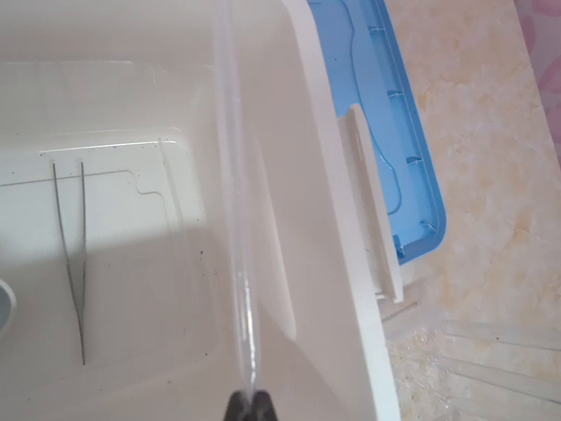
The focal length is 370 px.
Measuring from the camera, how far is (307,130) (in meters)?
0.179

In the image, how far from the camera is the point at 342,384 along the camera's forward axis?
0.182m

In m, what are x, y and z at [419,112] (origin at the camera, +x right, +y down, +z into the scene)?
(0.166, -0.111, 0.457)

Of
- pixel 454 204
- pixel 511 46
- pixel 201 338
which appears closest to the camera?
pixel 201 338

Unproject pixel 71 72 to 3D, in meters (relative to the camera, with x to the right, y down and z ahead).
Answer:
(-0.116, -0.071, 0.192)

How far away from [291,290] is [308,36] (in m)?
0.126

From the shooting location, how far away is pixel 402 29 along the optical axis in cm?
46.5

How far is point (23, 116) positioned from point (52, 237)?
0.283 ft

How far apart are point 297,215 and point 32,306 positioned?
8.00 inches

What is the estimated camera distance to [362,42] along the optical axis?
424mm

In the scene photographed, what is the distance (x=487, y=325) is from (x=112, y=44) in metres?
0.474

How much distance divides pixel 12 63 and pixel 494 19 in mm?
611

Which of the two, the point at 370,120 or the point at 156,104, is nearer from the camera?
the point at 156,104

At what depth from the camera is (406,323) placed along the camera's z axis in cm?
40.2

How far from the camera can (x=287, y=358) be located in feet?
0.731

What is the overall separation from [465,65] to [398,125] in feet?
0.535

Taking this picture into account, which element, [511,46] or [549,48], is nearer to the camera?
[511,46]

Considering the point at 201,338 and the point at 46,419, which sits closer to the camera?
the point at 46,419

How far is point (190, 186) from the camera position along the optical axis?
1.027ft

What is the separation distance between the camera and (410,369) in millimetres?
396

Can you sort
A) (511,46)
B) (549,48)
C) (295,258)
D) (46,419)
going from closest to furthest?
(295,258) → (46,419) → (511,46) → (549,48)

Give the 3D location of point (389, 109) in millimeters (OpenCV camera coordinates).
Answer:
(122, -108, 428)

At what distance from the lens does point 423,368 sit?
15.86 inches
